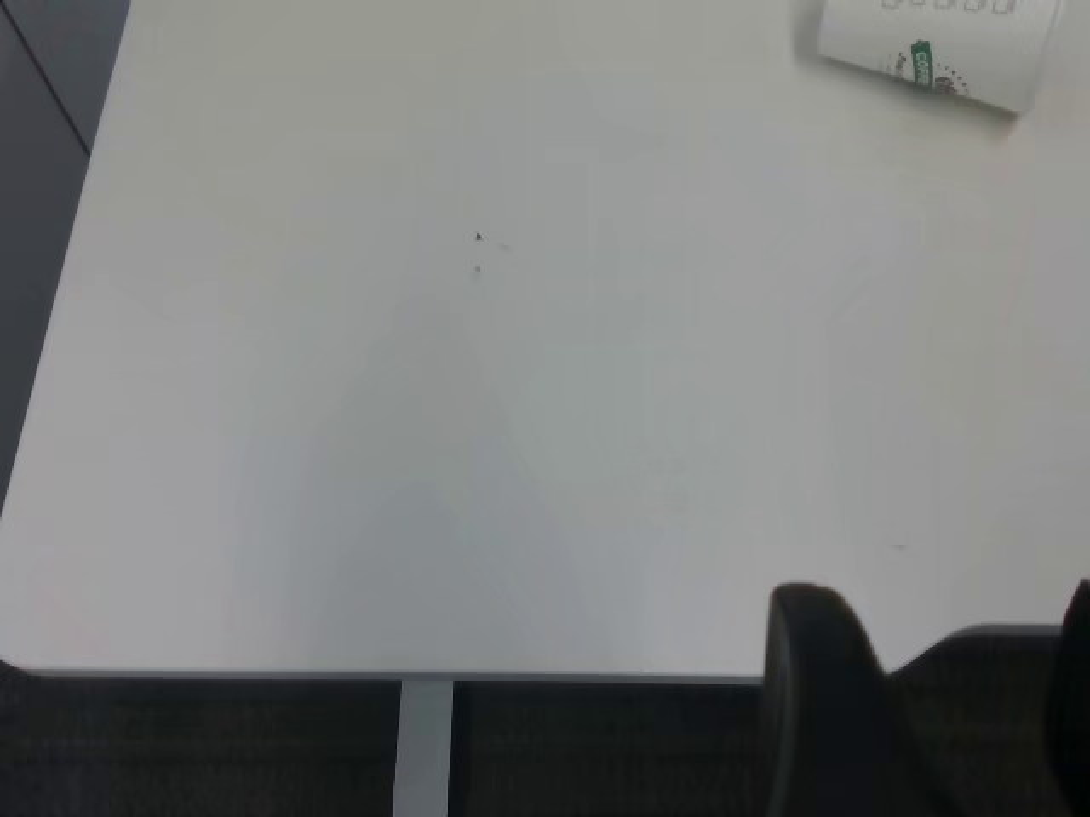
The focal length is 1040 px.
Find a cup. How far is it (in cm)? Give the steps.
Location: (975, 50)
Opposite edges: (823, 56), (1043, 56)
Span in pixels = 1043 - 823 = 220 px
Physical span: about 11.8 cm
Depth = focal length * physical span / span in pixels = 1040 * 11.8 / 220 = 55.8 cm
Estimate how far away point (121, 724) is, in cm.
118.6
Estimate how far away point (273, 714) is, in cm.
118.7
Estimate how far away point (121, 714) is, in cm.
119.0
